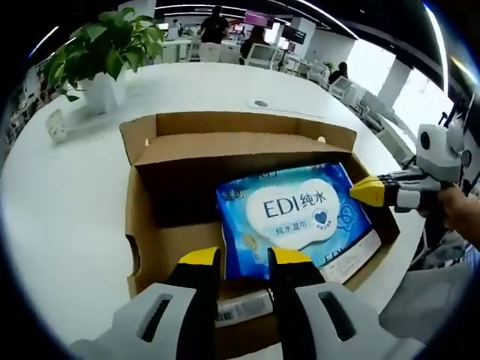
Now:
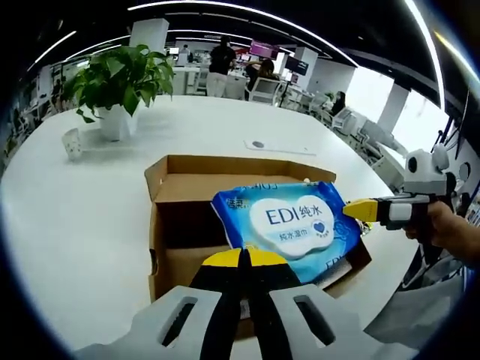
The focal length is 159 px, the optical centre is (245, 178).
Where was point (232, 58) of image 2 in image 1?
[224, 27]
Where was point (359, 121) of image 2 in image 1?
[359, 93]
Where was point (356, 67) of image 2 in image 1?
[356, 39]
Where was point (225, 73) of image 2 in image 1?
[218, 43]
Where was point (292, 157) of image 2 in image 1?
[300, 116]
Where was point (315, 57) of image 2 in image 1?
[313, 27]
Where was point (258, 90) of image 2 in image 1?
[254, 57]
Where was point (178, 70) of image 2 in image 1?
[169, 44]
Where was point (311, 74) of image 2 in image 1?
[309, 44]
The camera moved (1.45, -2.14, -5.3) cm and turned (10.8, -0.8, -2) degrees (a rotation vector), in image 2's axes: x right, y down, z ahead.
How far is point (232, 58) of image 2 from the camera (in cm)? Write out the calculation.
Same point in image 1: (224, 27)
Lens distortion: too large to triangulate
Depth by eye ≈ 209.8 cm
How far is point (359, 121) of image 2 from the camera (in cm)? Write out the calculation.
Same point in image 1: (359, 93)
Lens distortion: too large to triangulate
Depth by eye ≈ 382.9 cm
